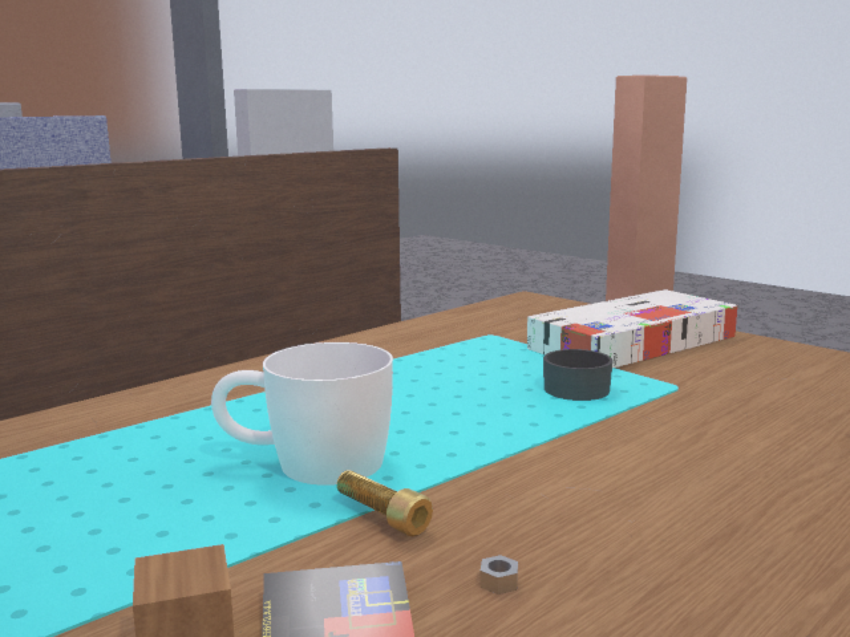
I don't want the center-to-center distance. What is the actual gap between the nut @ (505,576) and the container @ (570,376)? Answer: 277 mm.
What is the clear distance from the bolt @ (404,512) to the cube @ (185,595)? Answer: 108 mm.
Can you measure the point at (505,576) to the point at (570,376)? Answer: 296 mm.
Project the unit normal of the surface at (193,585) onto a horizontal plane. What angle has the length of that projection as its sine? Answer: 0 degrees.
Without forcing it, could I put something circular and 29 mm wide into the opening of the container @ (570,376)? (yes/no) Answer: Yes.
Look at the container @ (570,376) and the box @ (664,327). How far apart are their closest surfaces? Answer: 23 mm.
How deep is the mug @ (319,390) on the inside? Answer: 71 mm.
